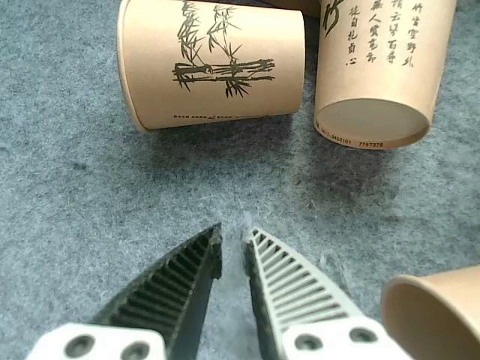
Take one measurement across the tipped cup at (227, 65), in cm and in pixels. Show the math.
Real span ≈ 8.7 cm
Edges: (118, 65), (304, 65)
Apparent span = 304 - 118 = 186 px
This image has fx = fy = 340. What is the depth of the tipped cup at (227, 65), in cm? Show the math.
Depth = focal length × real span / apparent span = 340 × 8.7 / 186 = 15.9 cm
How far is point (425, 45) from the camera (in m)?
0.146
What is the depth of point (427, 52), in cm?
14.6
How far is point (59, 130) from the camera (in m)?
0.228
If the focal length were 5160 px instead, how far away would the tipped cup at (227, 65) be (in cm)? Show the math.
Depth = focal length × real span / apparent span = 5160 × 8.7 / 186 = 241.4 cm
